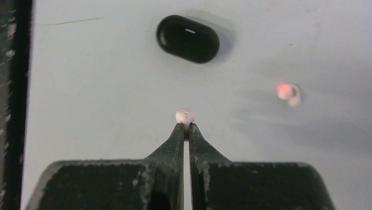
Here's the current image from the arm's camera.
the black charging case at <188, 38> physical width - 38 mm.
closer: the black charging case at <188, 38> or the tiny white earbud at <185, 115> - The tiny white earbud.
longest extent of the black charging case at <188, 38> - 65 mm.
